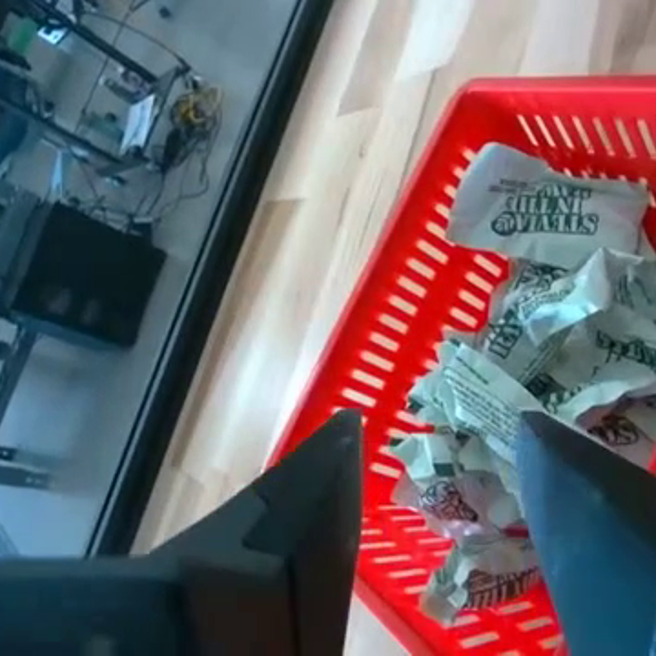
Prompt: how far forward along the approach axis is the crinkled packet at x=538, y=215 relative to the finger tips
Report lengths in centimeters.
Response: 9.1cm.

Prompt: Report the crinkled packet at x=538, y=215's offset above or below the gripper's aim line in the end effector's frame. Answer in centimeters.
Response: 2.7cm up.

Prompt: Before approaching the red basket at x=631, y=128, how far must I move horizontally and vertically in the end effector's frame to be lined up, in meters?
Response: 0.056m to the right, then 0.053m up.

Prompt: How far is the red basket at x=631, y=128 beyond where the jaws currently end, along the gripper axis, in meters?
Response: 0.073m.

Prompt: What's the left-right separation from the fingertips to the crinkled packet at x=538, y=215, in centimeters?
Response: 3.7cm to the right.

